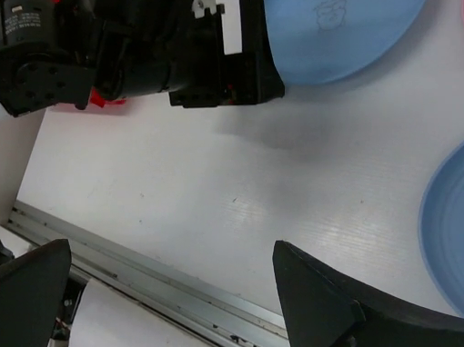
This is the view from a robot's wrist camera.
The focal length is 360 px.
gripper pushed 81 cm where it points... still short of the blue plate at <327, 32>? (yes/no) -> No.
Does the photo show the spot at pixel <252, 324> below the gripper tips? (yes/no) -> Yes.
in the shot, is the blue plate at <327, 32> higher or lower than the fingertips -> Higher.
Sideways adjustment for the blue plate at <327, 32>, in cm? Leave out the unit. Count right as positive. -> +17.1
